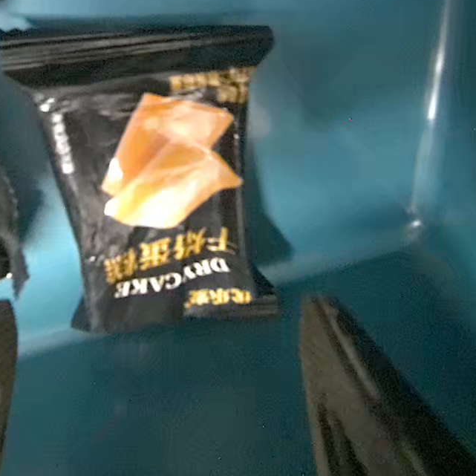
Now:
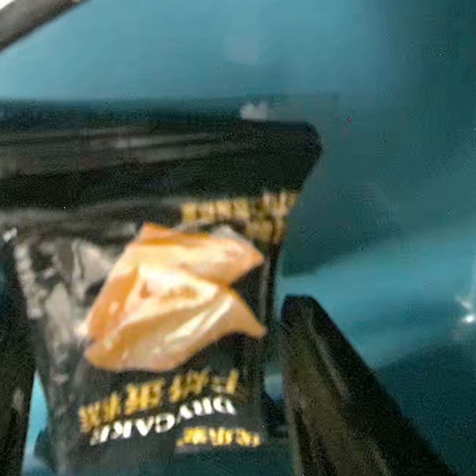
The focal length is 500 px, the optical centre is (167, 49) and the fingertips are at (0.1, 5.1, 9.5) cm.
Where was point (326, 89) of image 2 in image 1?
[283, 6]
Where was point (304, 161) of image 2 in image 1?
[260, 48]
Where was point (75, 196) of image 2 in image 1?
[94, 74]
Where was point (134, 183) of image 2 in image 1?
[135, 64]
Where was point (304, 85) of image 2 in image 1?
[266, 2]
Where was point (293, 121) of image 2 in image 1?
[256, 25]
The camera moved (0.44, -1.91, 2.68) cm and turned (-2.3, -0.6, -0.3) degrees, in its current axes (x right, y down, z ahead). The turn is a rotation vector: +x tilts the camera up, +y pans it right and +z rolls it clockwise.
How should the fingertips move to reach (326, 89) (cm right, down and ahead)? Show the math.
In image 1: (283, 6)
Lens distortion: small
Corrected for the turn = (283, 6) rotated by (2.3, 0.6, 0.3) degrees = (289, -14)
Disparity in y = -14 − 89 = -103 px
Pixels from centre = -14 − 49 = -63 px
Depth = (focal length × move down − pixels from centre × move ahead) / disparity = (500 × (-1.91) − (-63) × 2.68) / (-103) = (-955 − (-168.84)) / (-103) = -786.16 / (-103) = 7.6 cm
Right of the camera = (x − centre x) × depth / focal length = (326 − 167) × 7.6 / 500 = 2.4 cm
Down from the camera = (y − centre y) × depth / focal length = (89 − 49) × 7.6 / 500 = 0.6 cm
Offset = (right, down, depth) − fingertips = (2.4, 0.6, 7.6) − (0.1, 5.1, 9.5) = (2.3, -4.5, -1.9) cm
Is that point where the fingertips would close? no
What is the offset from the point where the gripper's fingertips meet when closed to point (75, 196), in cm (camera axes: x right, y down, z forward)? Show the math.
In image 1: (94, 74)
Lens distortion: small
Corrected for the turn = (94, 74) rotated by (2.3, 0.6, 0.3) degrees = (99, 54)
Disparity in y = 54 − 196 = -142 px
Pixels from centre = 54 − 49 = 5 px
Depth = (focal length × move down − pixels from centre × move ahead) / disparity = (500 × (-1.91) − 5 × 2.68) / (-142) = (-955 − 13.4) / (-142) = -968.4 / (-142) = 6.8 cm
Right of the camera = (x − centre x) × depth / focal length = (75 − 167) × 6.8 / 500 = -1.3 cm
Down from the camera = (y − centre y) × depth / focal length = (196 − 49) × 6.8 / 500 = 2.0 cm
Offset = (right, down, depth) − fingertips = (-1.3, 2.0, 6.8) − (0.1, 5.1, 9.5) = (-1.4, -3.1, -2.7) cm
Is that point where the fingertips would close? no
